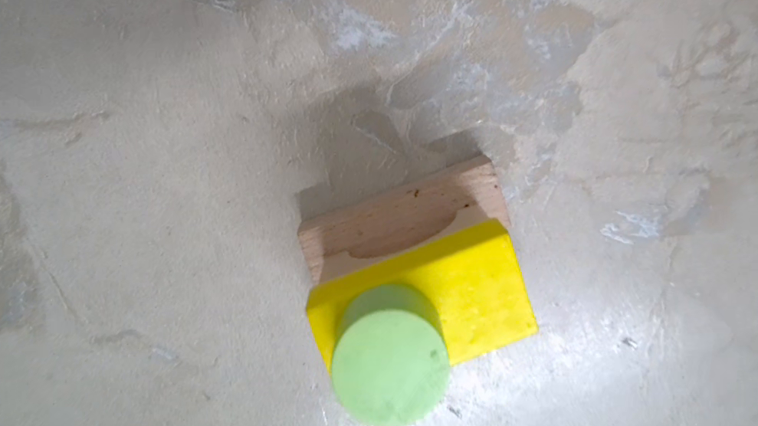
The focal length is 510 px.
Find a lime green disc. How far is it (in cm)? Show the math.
Position in the image: (388, 364)
Edges: (356, 300), (416, 420)
Span in the image = √((416 − 356)² + (420 − 300)²) = 134 px
Physical span ≈ 3.2 cm
Depth = focal length × physical span / span in the image = 510 × 3.2 / 134 = 12.2 cm
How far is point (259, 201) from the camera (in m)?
0.197
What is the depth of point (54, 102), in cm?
18.8
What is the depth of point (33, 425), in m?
0.202
